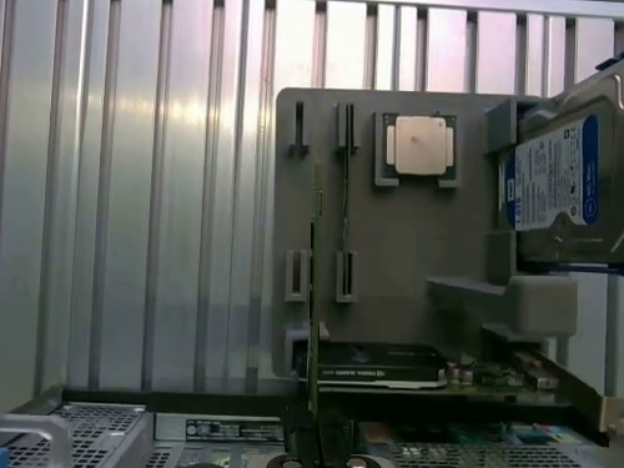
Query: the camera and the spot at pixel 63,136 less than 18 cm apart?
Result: No.
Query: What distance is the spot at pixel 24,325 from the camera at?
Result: 35.4 cm.
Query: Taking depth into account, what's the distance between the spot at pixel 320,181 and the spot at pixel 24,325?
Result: 24.6 cm.
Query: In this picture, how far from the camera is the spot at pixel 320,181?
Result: 37.1 cm.
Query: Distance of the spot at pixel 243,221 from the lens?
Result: 37.2 cm.
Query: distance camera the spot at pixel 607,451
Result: 32.3 cm.
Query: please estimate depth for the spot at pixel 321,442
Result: 12.5 cm.
